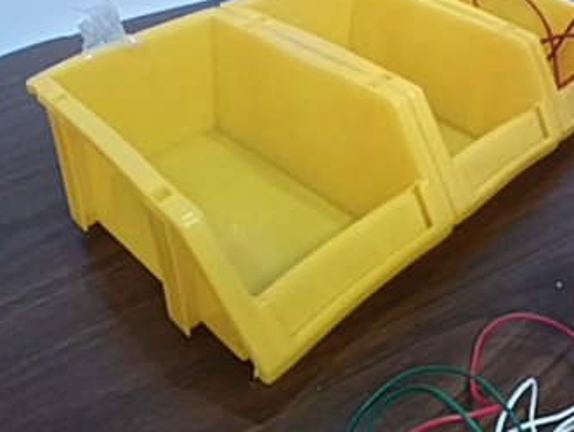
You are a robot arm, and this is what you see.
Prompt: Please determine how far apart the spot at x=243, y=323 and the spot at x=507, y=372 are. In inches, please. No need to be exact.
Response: about 5 inches

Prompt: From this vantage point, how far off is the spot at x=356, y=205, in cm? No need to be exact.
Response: about 30 centimeters

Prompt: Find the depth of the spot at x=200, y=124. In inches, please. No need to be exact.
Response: about 14 inches

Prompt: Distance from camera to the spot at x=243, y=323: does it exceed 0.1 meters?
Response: yes

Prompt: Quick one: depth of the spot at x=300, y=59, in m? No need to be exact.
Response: about 0.28 meters

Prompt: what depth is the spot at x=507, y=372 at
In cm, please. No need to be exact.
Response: about 24 centimeters

